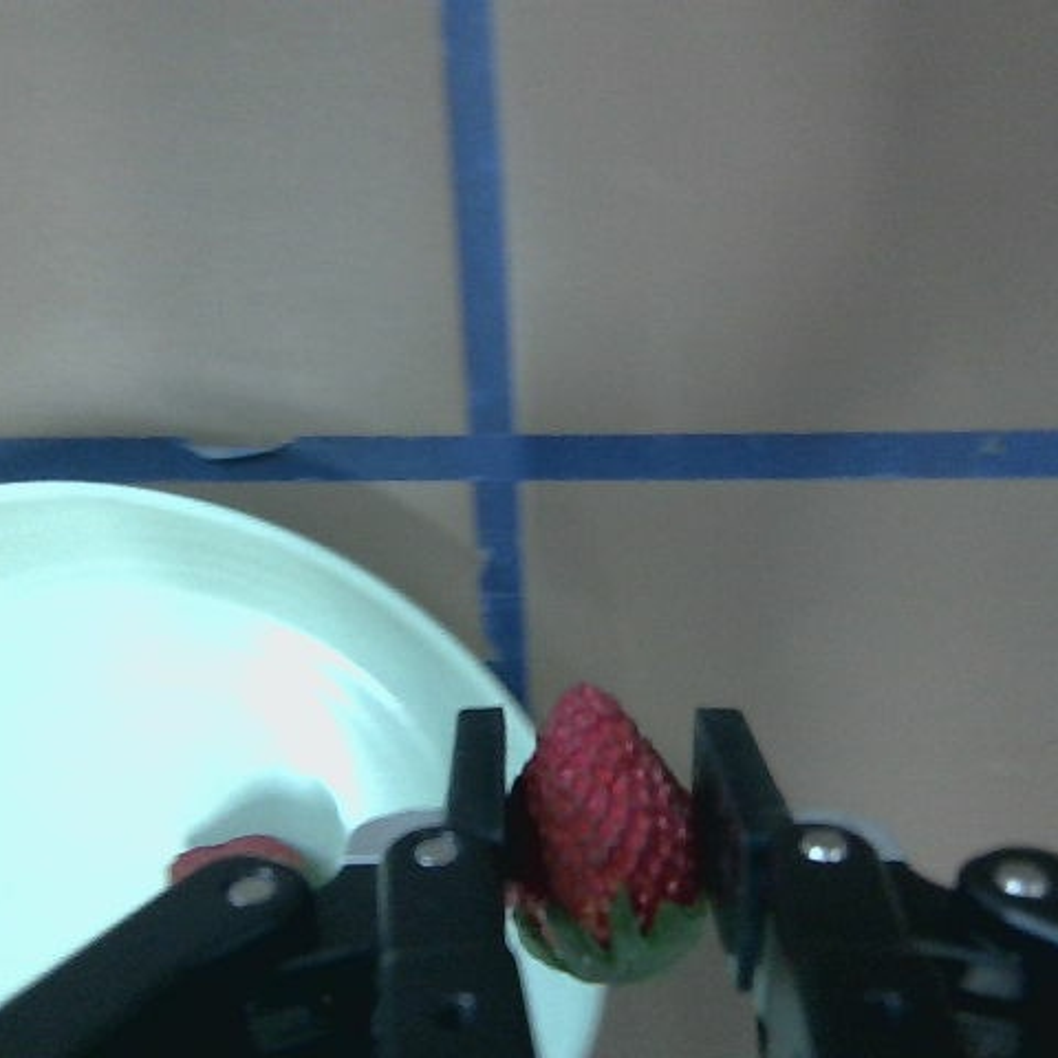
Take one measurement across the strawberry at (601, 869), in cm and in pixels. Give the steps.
Actual size ≈ 4.3 cm
Endpoints: (581, 686), (614, 982)
Apparent size = √((614 - 581)² + (982 - 686)²) = 298 px
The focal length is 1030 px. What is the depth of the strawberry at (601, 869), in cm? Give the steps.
Depth = focal length × actual size / apparent size = 1030 × 4.3 / 298 = 14.9 cm
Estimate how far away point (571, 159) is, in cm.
19.5
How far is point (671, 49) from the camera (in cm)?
18.8
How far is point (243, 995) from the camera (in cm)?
9.9
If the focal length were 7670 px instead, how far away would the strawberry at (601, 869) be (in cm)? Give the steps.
Depth = focal length × actual size / apparent size = 7670 × 4.3 / 298 = 110.7 cm
